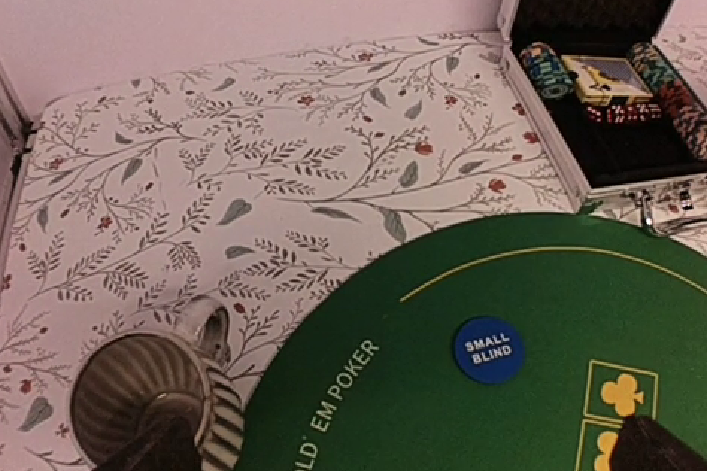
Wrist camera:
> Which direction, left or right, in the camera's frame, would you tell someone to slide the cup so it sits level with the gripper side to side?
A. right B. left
A
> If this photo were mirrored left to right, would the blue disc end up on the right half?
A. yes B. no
B
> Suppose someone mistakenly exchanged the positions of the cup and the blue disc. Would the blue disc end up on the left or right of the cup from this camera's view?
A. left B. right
A
